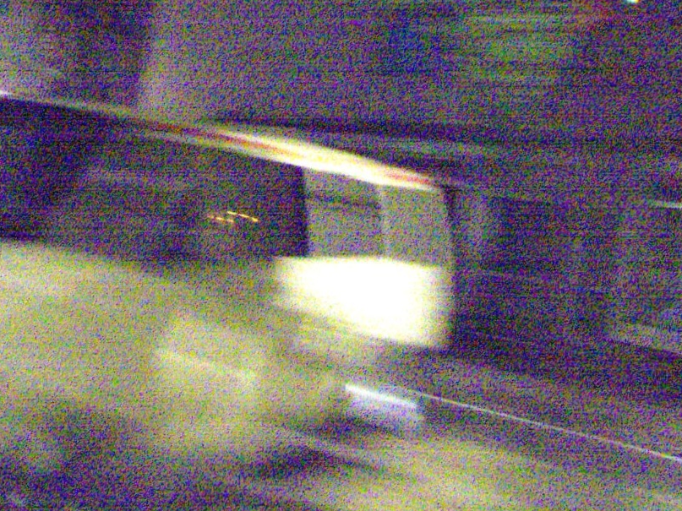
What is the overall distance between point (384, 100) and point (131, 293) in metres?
12.5

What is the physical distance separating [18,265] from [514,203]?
42.0ft

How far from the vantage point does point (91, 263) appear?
2943mm

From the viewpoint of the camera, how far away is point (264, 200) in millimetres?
4148

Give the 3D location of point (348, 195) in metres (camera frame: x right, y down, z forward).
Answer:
(0.03, -0.36, 5.19)

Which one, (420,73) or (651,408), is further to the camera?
(420,73)

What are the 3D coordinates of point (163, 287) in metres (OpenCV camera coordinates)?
(-0.73, 0.13, 3.34)

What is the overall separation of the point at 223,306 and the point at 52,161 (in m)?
1.49

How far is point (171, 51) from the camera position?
17226 millimetres

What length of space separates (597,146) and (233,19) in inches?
566

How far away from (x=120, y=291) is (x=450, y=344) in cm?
997

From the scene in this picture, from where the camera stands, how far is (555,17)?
3326 mm

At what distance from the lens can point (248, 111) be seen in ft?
53.7

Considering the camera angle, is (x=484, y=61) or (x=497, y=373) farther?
(x=497, y=373)

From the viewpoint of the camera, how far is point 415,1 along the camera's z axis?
4.44m

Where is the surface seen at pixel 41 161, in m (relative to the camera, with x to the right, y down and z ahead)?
(-1.74, -0.52, 4.64)

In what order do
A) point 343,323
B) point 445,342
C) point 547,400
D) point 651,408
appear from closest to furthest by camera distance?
point 343,323, point 547,400, point 651,408, point 445,342

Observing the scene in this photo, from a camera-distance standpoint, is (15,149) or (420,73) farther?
(420,73)

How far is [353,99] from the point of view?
15502 mm

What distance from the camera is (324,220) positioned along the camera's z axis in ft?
15.1

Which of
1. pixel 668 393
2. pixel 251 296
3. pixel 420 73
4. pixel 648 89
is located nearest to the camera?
pixel 648 89

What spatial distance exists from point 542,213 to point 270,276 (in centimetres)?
1105

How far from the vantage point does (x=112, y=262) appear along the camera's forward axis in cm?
304
